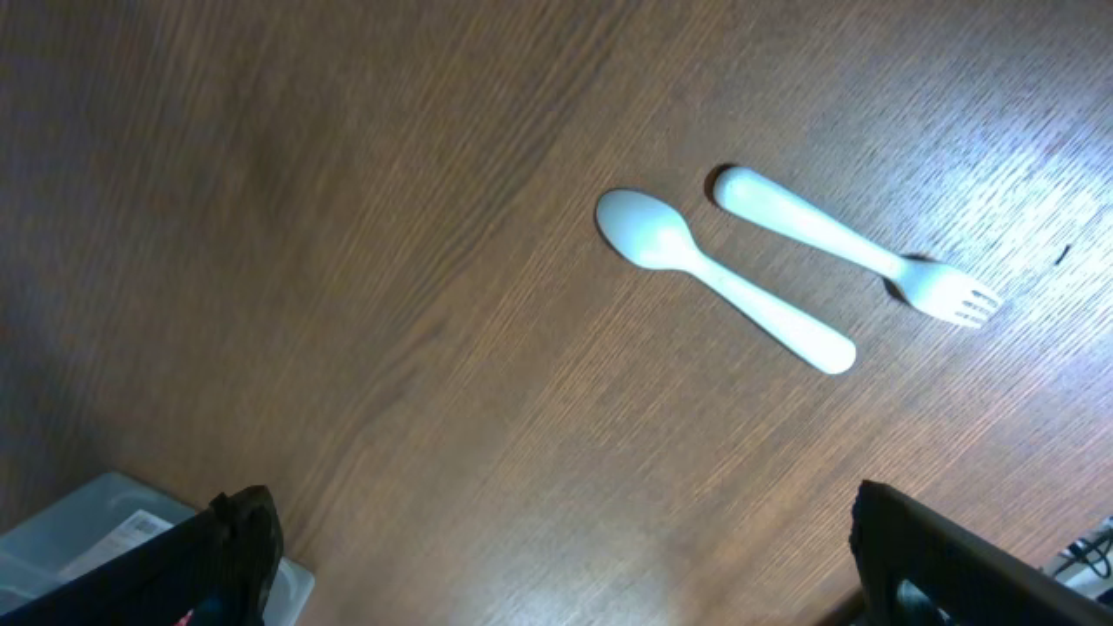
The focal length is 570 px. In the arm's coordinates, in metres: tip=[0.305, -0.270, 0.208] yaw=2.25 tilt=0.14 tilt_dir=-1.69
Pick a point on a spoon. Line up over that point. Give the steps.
Spoon: pixel (644, 226)
Spot straight below the gripper: (594, 246)
Gap right in the picture ≈ 0.025 m
Gap up in the picture ≈ 0.012 m
Picture right, in the arm's axes = (cos(yaw), sin(yaw)) = (cos(2.25), sin(2.25)) = (-0.628, 0.778)
Picture up, in the arm's axes = (-sin(yaw), cos(yaw)) = (-0.778, -0.628)
Move = gap right × picture right + gap up × picture up = 0.025 × (-0.628, 0.778) + 0.012 × (-0.778, -0.628) = (-0.025, 0.012) m
Target = tip + move = (0.305, -0.270) + (-0.025, 0.012) = (0.280, -0.258) m
Distance to move = √((-0.025)² + 0.012²) = 0.028 m
Lined up before moving (within 0.02 m)? 0.028 ≥ 0.02, so no
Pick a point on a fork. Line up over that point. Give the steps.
Fork: pixel (941, 289)
Spot straight below the gripper: (594, 246)
Gap right in the picture ≈ 0.173 m
Gap up in the picture ≈ -0.015 m
Picture right, in the arm's axes = (cos(yaw), sin(yaw)) = (cos(2.25), sin(2.25)) = (-0.628, 0.778)
Picture up, in the arm's axes = (-sin(yaw), cos(yaw)) = (-0.778, -0.628)
Move = gap right × picture right + gap up × picture up = 0.173 × (-0.628, 0.778) + (-0.015) × (-0.778, -0.628) = (-0.097, 0.144) m
Target = tip + move = (0.305, -0.270) + (-0.097, 0.144) = (0.208, -0.126) m
Distance to move = √((-0.097)² + 0.144²) = 0.174 m
Lined up before moving (within 0.02 m)? 0.174 ≥ 0.02, so no
